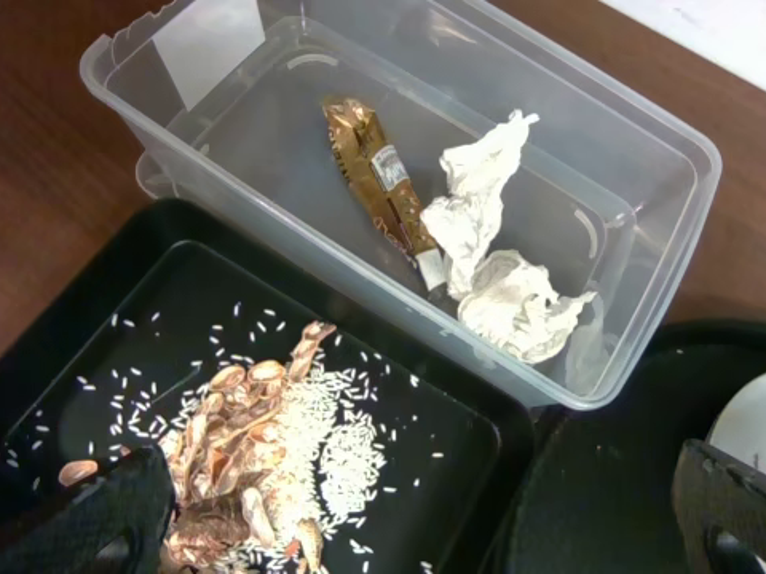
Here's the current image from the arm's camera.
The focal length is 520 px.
end effector lateral offset to the black tray at (179, 268) (inches; count right as positive) = -6.3
TCP to the black tray at (179, 268) along tool axis (inches) = 9.2
